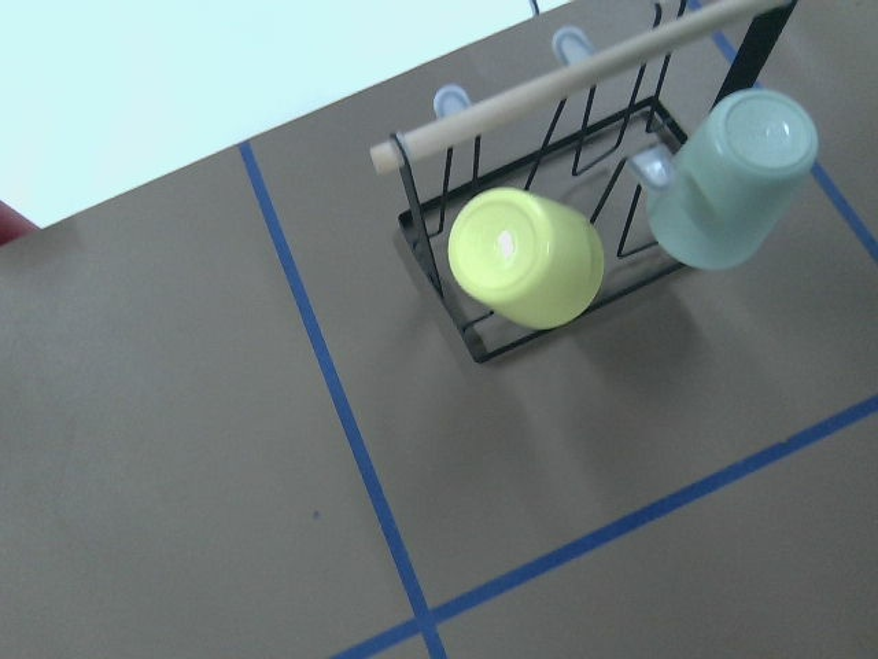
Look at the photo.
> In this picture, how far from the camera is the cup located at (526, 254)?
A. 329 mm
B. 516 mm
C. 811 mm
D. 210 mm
A
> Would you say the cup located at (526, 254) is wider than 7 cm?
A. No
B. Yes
B
